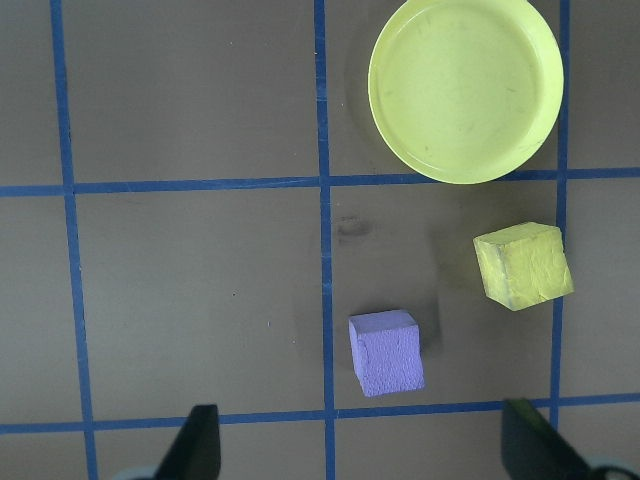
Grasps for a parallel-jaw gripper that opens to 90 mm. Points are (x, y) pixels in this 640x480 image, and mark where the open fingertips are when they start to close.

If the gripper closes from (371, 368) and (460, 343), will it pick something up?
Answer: No

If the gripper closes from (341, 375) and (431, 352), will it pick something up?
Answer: Yes

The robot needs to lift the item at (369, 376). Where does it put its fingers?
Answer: [[345, 355], [424, 344]]

